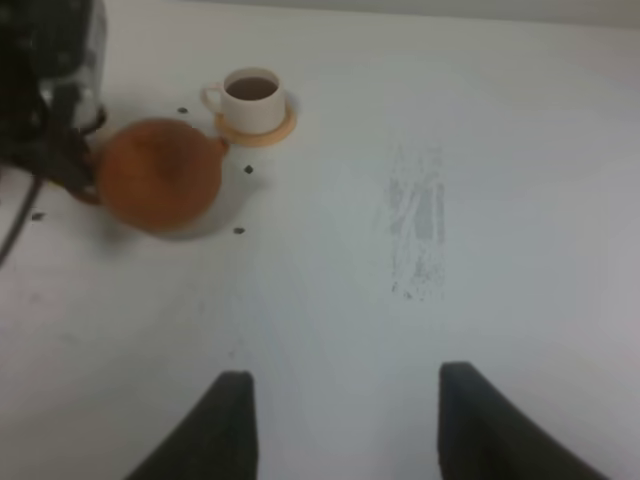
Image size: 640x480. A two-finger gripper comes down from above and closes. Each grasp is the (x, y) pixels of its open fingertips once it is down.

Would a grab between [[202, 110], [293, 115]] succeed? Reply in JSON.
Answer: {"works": true}

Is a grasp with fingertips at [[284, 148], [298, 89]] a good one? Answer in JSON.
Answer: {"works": false, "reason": "slips"}

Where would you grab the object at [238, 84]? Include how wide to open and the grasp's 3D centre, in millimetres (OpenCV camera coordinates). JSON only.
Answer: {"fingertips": [[207, 113], [293, 106]], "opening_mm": 76, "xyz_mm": [-60, -120, 541]}

